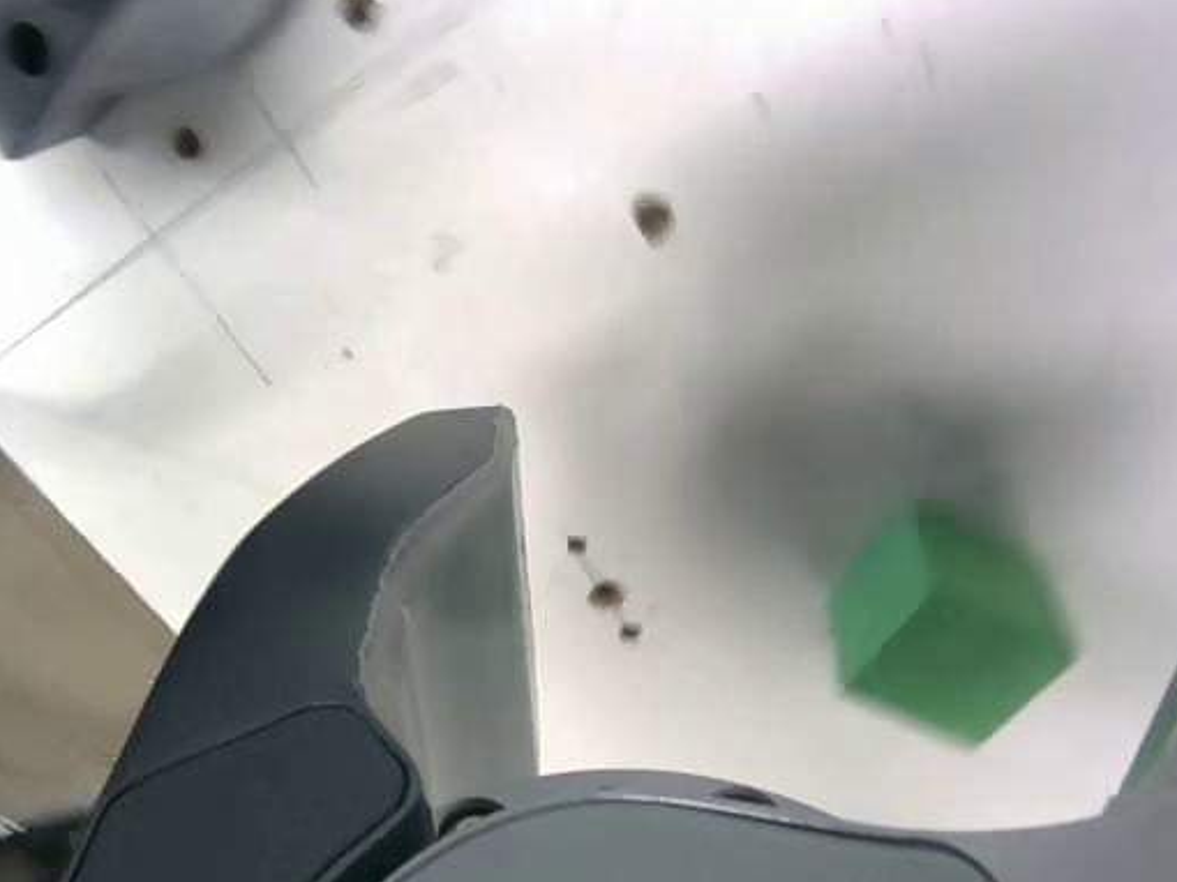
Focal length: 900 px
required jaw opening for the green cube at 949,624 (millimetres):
58
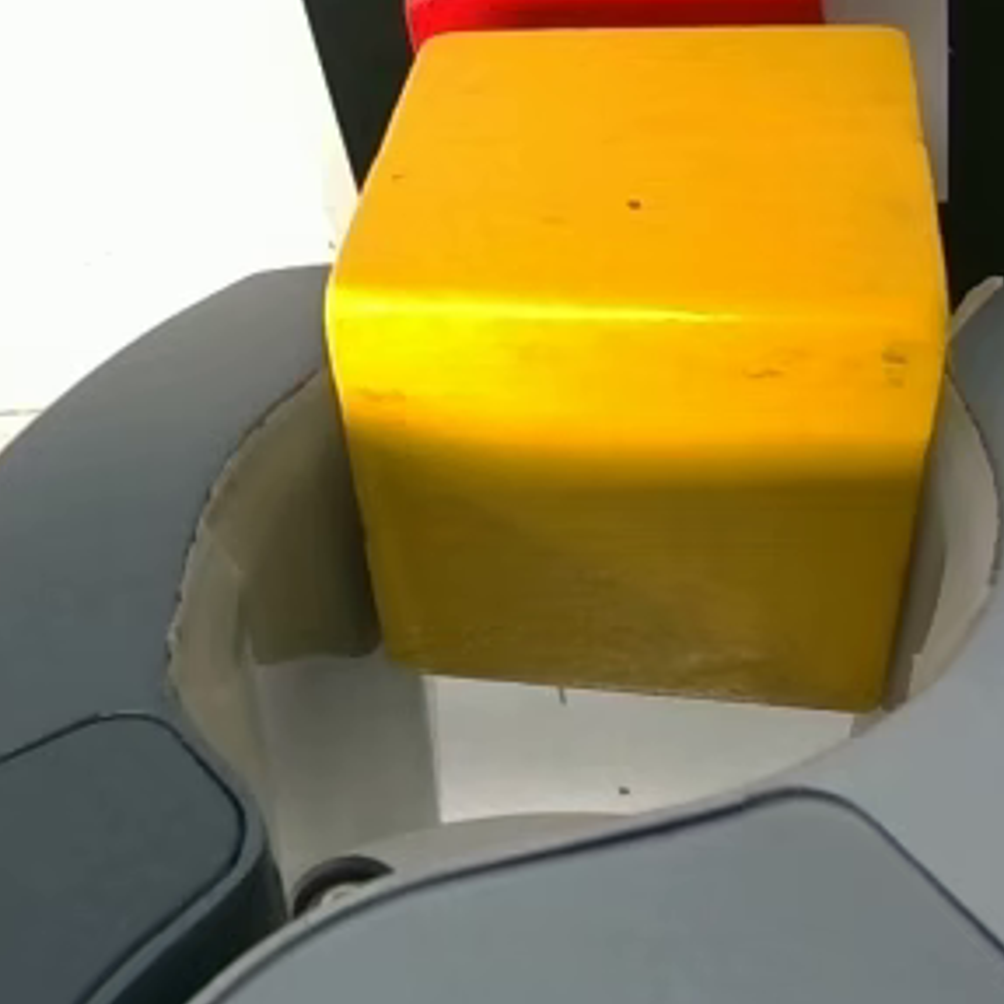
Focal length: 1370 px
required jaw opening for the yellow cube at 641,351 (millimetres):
41
